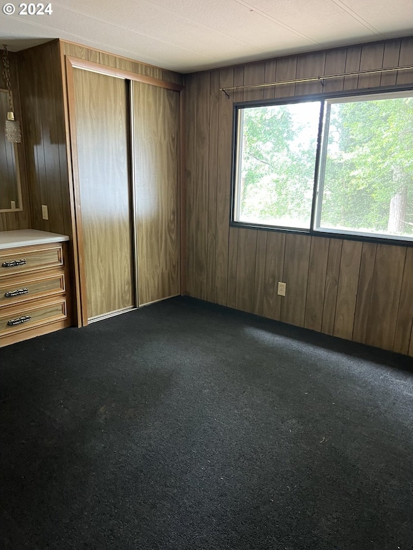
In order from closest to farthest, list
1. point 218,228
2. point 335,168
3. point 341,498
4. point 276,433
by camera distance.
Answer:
1. point 341,498
2. point 276,433
3. point 335,168
4. point 218,228

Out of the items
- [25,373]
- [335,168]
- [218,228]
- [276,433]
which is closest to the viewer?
[276,433]

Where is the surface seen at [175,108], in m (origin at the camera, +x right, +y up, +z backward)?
(-0.32, 1.69, -4.09)

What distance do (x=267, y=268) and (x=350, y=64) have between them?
1.77 metres

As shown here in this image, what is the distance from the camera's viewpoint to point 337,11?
2377 millimetres

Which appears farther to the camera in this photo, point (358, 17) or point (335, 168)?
point (335, 168)

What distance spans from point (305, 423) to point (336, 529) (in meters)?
0.68

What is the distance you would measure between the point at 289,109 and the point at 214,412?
99.9 inches

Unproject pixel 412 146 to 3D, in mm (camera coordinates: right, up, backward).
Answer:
(1453, 912, -2857)

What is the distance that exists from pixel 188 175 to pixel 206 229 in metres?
0.61

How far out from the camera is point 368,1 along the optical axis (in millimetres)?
2211

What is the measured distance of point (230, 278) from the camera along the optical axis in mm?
4117

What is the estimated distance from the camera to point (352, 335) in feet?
11.0

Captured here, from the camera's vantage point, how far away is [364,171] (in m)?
3.09

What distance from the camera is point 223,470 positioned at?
6.19 feet

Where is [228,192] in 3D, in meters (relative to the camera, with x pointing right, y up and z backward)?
(0.21, 0.81, -3.95)

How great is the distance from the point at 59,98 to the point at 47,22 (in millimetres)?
589

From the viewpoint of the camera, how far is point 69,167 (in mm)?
3279

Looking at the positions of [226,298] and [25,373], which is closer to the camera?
[25,373]

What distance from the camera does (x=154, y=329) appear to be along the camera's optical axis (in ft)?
11.7

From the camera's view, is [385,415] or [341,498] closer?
[341,498]

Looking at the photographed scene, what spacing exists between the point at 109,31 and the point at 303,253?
226cm

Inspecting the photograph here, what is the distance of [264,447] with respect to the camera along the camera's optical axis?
80.5 inches
